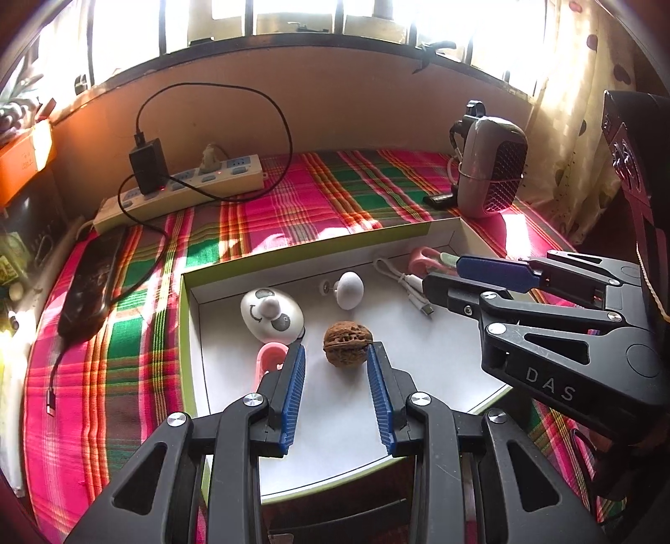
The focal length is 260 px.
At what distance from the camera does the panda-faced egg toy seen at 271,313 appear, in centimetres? Depth: 15.4 cm.
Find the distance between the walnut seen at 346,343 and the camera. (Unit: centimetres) Estimated at 14.2 cm.
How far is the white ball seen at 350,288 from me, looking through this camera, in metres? The camera is 0.172 m from the white ball seen at 350,288.
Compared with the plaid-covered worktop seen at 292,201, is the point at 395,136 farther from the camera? Yes.
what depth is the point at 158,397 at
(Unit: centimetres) It's roughly 13.1 cm from the lens.
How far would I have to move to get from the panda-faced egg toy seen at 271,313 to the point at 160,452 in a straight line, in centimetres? Looks like 10.9 cm.
